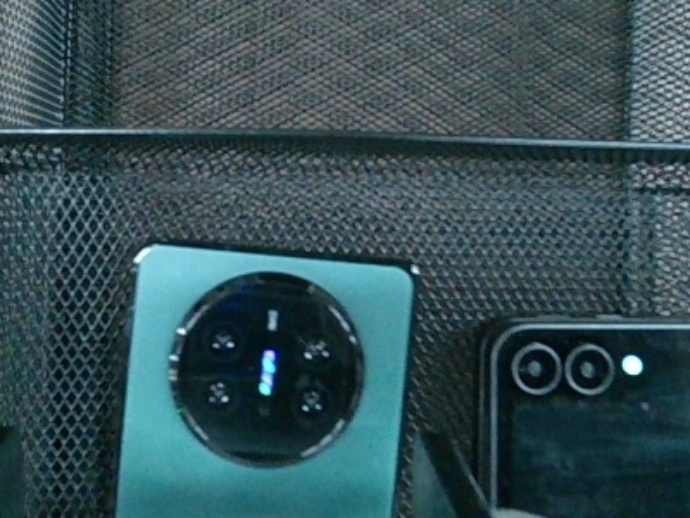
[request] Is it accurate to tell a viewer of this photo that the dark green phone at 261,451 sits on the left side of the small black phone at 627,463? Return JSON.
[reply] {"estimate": "yes"}
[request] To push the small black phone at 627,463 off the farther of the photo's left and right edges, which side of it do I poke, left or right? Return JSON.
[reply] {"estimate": "right"}
